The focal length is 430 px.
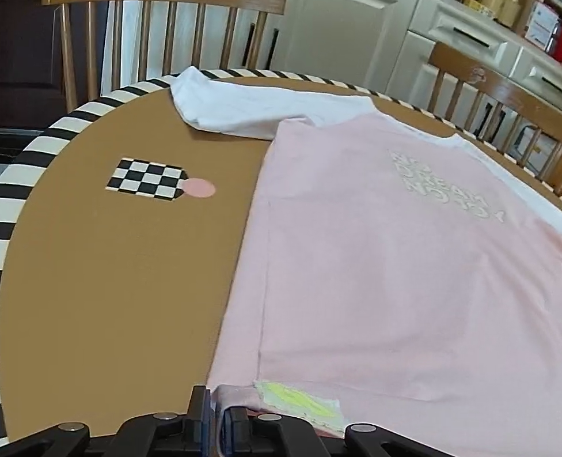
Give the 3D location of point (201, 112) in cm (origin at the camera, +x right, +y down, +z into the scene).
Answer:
(-7.7, -11.8, 41.9)

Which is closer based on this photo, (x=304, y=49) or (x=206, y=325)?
(x=206, y=325)

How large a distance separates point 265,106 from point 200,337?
0.323 metres

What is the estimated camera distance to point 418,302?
0.287 metres

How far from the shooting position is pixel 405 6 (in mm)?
1135

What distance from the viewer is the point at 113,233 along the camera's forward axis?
0.829 ft

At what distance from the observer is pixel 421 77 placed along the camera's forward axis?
1.282m

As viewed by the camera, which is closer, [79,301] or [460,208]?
[79,301]

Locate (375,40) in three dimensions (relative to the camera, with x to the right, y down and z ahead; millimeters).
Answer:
(299, -572, 1200)

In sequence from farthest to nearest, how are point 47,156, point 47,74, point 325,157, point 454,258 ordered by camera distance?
point 47,74, point 325,157, point 454,258, point 47,156

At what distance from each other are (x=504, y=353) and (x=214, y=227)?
0.227 m

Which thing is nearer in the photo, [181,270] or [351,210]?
[181,270]

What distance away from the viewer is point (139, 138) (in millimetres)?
358

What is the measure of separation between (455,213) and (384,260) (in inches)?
5.92

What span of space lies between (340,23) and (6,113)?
1.392 m

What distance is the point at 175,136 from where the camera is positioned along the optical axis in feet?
1.234

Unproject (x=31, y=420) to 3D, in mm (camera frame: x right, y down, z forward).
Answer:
(-103, 79, 144)

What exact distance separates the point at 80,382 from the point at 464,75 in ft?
3.137

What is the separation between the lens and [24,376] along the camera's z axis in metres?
0.159

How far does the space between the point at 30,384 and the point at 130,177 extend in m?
0.183

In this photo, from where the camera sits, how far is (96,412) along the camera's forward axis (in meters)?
0.160

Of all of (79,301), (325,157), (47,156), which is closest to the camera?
(79,301)

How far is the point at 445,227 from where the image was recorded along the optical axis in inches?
15.06
